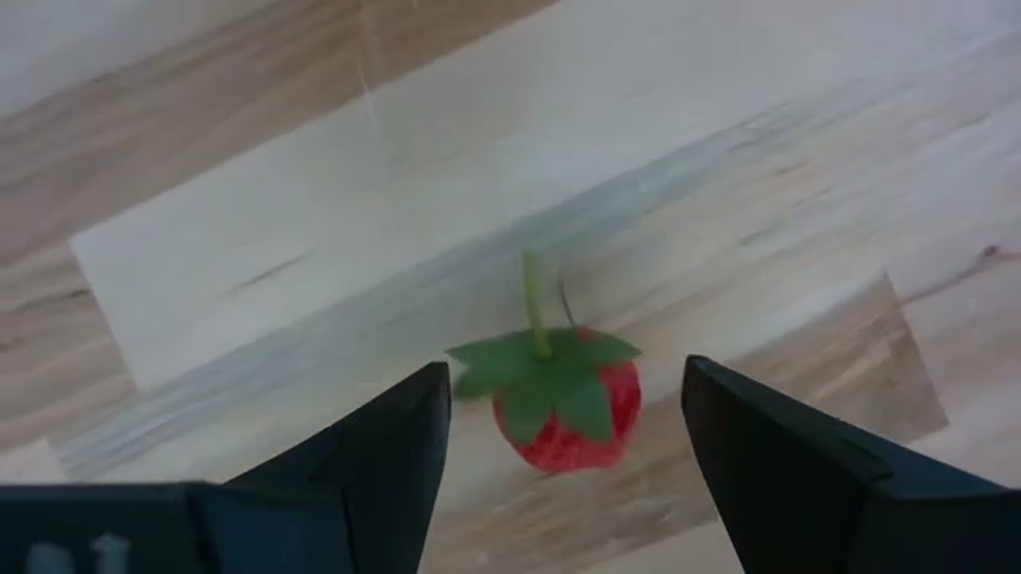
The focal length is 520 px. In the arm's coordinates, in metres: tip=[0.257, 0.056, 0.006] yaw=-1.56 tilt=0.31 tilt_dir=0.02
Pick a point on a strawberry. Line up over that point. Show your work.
Strawberry: at (562, 407)
Where the gripper would land: (561, 376)
Gap right in the picture: about 0.000 m
Gap up in the picture: about -0.006 m
Picture right, in the arm's axes = (cos(yaw), sin(yaw)) = (cos(-1.56), sin(-1.56)) = (0.011, -1.000)
Picture up, in the arm's axes = (-sin(yaw), cos(yaw)) = (1.000, 0.011)
Move = gap right * picture right + gap up * picture up = 0.000 * (0.011, -1.000) + (-0.006) * (1.000, 0.011) = (-0.006, 0.000) m
Goal = tip + move = (0.257, 0.056) + (-0.006, 0.000) = (0.251, 0.056) m
Length of the move = sqrt((-0.006)^2 + 0.000^2) = 0.006 m
Already lined up (within 0.02 m)? 0.006 < 0.02, so yes
